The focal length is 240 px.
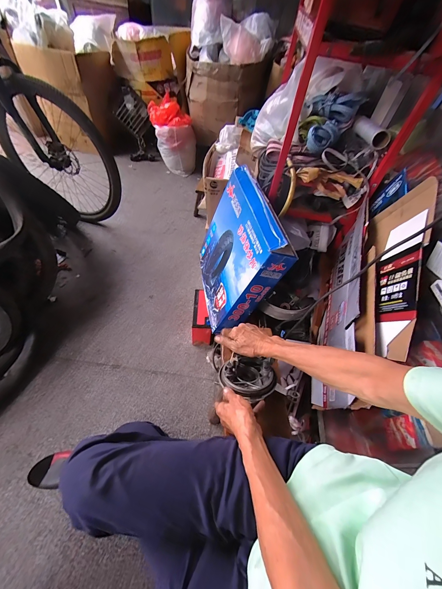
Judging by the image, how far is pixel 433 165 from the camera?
0.685 meters

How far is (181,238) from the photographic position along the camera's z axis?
1499 millimetres

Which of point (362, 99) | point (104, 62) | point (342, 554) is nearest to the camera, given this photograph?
point (342, 554)

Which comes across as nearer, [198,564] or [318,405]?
[198,564]

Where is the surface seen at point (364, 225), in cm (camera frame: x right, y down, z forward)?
(39.9, -19.1, 65.9)

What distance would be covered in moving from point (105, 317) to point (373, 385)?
107.3 cm

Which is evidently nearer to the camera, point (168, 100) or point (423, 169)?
point (423, 169)

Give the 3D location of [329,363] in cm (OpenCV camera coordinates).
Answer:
(18.2, 11.6, 39.2)

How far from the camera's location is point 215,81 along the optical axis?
70.88 inches

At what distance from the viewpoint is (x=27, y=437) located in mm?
795

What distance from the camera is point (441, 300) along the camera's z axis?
17.80 inches

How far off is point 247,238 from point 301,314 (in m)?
0.352

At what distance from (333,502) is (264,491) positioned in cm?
9.1

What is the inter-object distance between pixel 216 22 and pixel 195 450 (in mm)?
2515

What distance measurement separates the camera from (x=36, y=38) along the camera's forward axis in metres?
1.692

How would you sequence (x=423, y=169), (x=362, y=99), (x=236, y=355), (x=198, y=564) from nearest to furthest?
(x=198, y=564), (x=236, y=355), (x=423, y=169), (x=362, y=99)

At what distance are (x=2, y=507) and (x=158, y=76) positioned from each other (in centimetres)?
255.5

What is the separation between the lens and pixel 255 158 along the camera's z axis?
1.092 m

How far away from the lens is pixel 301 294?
33.53 inches

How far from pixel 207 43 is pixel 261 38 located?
403mm

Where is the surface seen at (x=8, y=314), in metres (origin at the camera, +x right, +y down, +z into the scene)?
(-0.764, 0.074, 0.877)

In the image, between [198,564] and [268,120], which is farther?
[268,120]

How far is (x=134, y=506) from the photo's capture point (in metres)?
0.309
